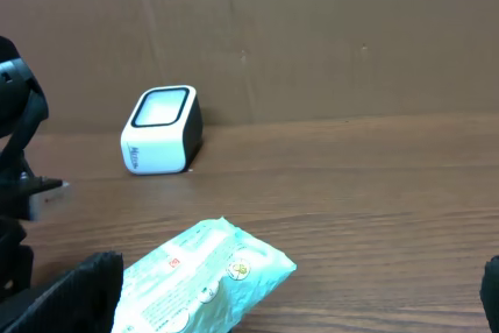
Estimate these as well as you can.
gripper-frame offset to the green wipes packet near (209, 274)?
Move 4.9 centimeters to the left, 7.6 centimeters down and 7.6 centimeters forward.
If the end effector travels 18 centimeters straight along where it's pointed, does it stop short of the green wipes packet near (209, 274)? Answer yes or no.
No
